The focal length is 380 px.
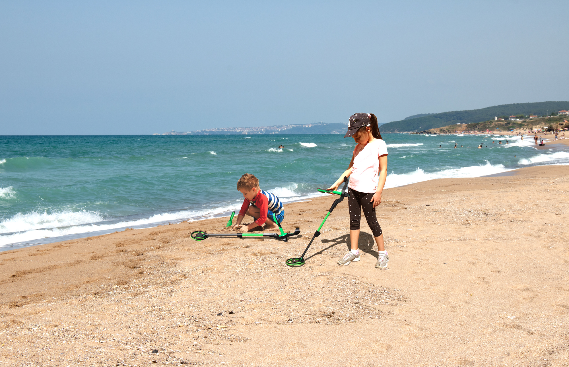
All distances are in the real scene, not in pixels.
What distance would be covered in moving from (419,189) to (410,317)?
959 cm

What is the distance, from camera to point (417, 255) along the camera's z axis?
4.71 m

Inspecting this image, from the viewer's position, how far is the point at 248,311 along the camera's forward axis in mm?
3406

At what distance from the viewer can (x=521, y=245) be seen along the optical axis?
4.90 metres

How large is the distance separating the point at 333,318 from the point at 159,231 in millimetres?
4689

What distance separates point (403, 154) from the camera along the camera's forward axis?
1268 inches

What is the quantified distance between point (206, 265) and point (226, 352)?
1.99 metres

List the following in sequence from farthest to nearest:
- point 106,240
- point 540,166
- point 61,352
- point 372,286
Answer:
1. point 540,166
2. point 106,240
3. point 372,286
4. point 61,352

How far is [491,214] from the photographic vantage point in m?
6.48

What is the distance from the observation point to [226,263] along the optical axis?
468 centimetres

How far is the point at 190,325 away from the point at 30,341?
3.94 feet

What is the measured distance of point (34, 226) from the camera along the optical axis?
852cm

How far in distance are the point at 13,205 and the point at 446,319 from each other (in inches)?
438

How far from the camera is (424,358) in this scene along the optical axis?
265cm

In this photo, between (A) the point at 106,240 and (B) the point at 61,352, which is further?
(A) the point at 106,240

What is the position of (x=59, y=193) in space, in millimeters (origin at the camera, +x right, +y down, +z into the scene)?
(-7224, 305, 12055)

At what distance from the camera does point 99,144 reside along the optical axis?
5488 cm

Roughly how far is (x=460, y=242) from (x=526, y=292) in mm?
1502

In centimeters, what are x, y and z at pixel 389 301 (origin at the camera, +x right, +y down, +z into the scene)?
(100, 112, 359)

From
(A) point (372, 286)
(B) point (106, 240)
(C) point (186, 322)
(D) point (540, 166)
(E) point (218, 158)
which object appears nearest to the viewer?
(C) point (186, 322)

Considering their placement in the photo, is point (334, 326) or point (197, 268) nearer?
point (334, 326)

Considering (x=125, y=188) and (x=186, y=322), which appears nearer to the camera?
(x=186, y=322)

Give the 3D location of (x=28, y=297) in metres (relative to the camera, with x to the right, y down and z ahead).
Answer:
(-2.69, 1.19, 3.95)
